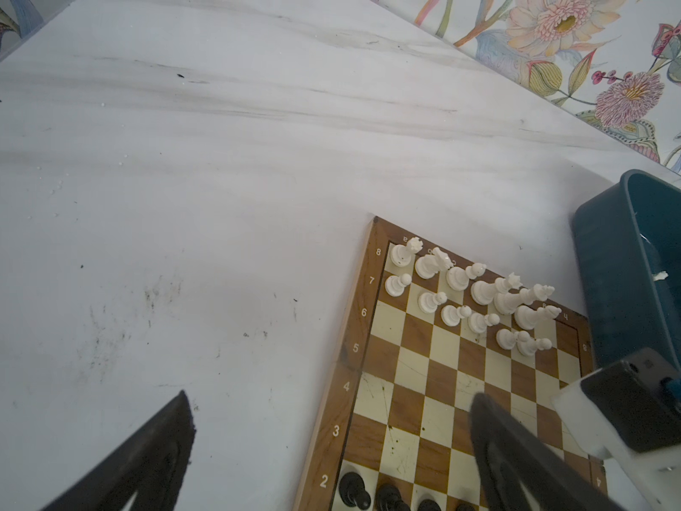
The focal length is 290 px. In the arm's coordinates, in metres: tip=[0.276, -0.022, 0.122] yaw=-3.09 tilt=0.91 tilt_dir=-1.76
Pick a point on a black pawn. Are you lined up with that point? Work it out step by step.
Black pawn: pixel (354, 495)
Where the gripper would land if lowered straight down: (280, 398)
Gap right in the image ≈ 0.043 m
Gap up in the image ≈ -0.048 m
Image right, in the arm's axes = (cos(yaw), sin(yaw)) = (cos(-3.09), sin(-3.09)) = (-0.999, -0.052)
Image up, in the arm's axes = (-sin(yaw), cos(yaw)) = (0.052, -0.999)
Move = gap right · image right + gap up · image up = 0.043 · (-0.999, -0.052) + (-0.048) · (0.052, -0.999) = (-0.045, 0.046) m
Goal = tip + move = (0.276, -0.022) + (-0.045, 0.046) = (0.231, 0.024) m
Length of the move = √((-0.045)² + 0.046²) = 0.064 m
Lined up (within 0.02 m)? 0.064 ≥ 0.02, so no
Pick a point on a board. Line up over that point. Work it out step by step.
Board: pixel (411, 368)
Where the gripper would land if lowered straight down: (280, 398)
Gap right in the image ≈ 0.093 m
Gap up in the image ≈ 0.017 m
Image right, in the arm's axes = (cos(yaw), sin(yaw)) = (cos(-3.09), sin(-3.09)) = (-0.999, -0.052)
Image up, in the arm's axes = (-sin(yaw), cos(yaw)) = (0.052, -0.999)
Move = gap right · image right + gap up · image up = 0.093 · (-0.999, -0.052) + 0.017 · (0.052, -0.999) = (-0.092, -0.022) m
Goal = tip + move = (0.276, -0.022) + (-0.092, -0.022) = (0.184, -0.044) m
Length of the move = √((-0.092)² + (-0.022)²) = 0.095 m
Lined up before the move (within 0.02 m)? 0.095 ≥ 0.02, so no
